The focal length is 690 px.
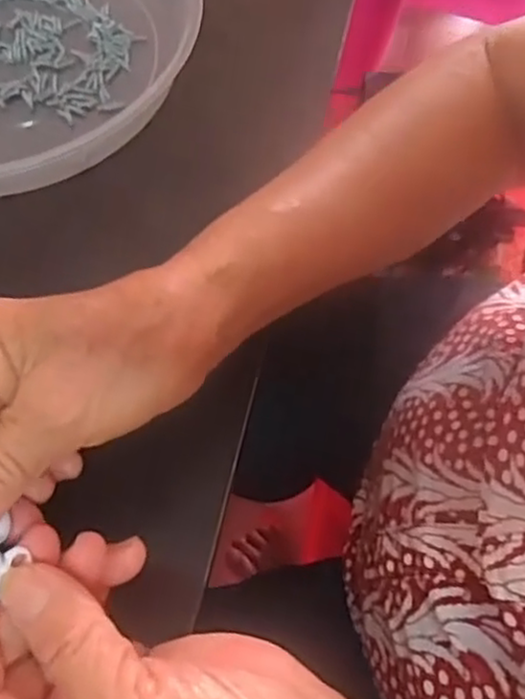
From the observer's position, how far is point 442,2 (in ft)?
3.076

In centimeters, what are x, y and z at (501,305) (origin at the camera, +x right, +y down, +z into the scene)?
(12.6, -2.5, 38.4)

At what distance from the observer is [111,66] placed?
1.266ft

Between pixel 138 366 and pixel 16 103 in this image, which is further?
pixel 16 103

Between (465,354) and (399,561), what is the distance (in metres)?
0.107

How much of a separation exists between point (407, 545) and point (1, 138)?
0.299 meters

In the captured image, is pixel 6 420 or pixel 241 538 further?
pixel 241 538

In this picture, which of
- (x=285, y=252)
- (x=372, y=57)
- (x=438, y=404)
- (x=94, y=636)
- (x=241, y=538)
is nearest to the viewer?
(x=94, y=636)

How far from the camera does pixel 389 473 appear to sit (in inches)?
15.01

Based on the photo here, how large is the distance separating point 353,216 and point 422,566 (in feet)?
0.541

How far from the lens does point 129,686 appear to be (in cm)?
19.3

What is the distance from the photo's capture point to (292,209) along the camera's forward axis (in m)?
0.257

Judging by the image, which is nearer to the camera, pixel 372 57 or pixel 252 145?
pixel 252 145

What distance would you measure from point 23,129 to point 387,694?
1.166 ft

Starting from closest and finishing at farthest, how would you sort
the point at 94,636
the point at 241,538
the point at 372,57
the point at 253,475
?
the point at 94,636 → the point at 253,475 → the point at 241,538 → the point at 372,57

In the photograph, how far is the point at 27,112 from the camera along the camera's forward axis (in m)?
0.372

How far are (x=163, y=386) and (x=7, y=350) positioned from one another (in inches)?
1.99

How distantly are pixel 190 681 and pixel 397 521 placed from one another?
18.1 centimetres

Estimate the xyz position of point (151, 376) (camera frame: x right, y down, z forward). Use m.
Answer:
(-0.035, 0.008, 0.218)

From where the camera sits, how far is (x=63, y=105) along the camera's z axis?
0.373 metres

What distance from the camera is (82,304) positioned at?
21.7 cm

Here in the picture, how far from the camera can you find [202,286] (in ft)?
0.758

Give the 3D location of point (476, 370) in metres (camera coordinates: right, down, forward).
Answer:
(0.103, 0.009, 0.354)
